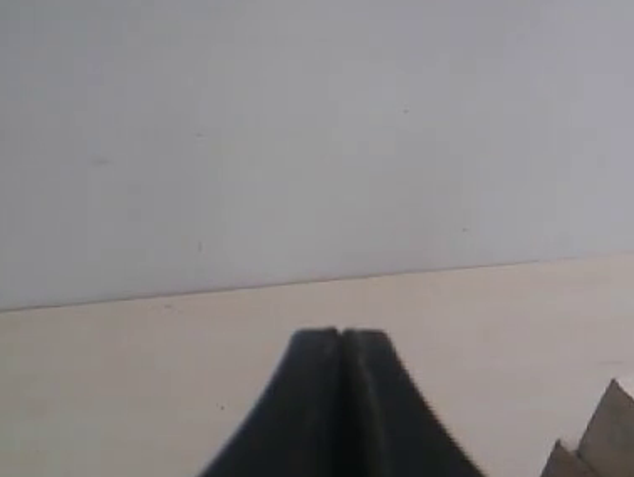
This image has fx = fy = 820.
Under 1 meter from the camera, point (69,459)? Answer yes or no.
Yes.

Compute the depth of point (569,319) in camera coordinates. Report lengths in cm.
76.6

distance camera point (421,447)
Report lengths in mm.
86

